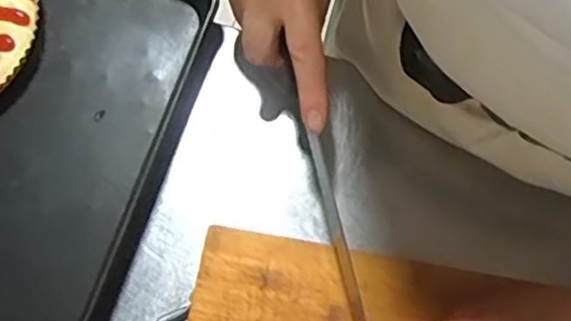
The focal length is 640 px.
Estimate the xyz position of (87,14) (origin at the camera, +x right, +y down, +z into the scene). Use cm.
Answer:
(-14.4, -10.7, 46.3)

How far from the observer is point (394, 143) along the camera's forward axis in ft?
1.467

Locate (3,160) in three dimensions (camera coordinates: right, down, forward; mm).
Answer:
(-191, 0, 431)

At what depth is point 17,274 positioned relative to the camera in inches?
16.40

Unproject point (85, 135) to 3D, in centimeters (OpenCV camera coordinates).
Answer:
(-14.0, -1.8, 44.4)

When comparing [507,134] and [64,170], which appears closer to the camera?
[507,134]

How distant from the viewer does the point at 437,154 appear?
1.471 feet

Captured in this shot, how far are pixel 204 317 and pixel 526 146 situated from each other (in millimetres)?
221

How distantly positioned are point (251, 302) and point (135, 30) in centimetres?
21.3

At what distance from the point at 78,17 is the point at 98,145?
0.317 ft

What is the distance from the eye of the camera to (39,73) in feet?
1.468

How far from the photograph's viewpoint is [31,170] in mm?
432

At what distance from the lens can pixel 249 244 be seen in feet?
1.353

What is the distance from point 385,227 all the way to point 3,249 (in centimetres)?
25.4

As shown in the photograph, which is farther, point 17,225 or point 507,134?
point 17,225

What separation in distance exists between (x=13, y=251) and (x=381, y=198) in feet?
0.813

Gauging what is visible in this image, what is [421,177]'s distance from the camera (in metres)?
0.444

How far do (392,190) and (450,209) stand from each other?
0.135 ft

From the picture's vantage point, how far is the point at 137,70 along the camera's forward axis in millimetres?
456

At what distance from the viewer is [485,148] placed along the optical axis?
0.394m
